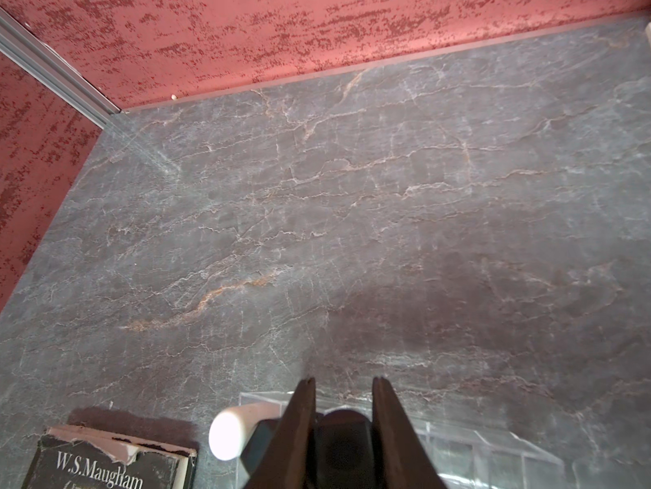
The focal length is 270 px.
closer to camera: the spot at (548, 465) or the spot at (526, 156)?

Between the spot at (548, 465) and the spot at (526, 156), the one more in the foreground is the spot at (548, 465).

Give the depth of the spot at (529, 145) relative to the camera.

The distance between the lens and the spot at (529, 145) is 222mm.

Need to know the nearer one: the spot at (402, 468) or the spot at (560, 362).

Looking at the spot at (402, 468) and the spot at (560, 362), what sits nearer the lens is the spot at (402, 468).

How much distance separates the camera from the spot at (156, 122)?

The range from the camera to the spot at (156, 122) is 424mm.

Is the spot at (605, 332) less than 70mm out from the lens?

No.

Determine the distance from the spot at (156, 122) to the spot at (526, 156).

The spot at (156, 122) and the spot at (526, 156) sit about 481mm from each other.

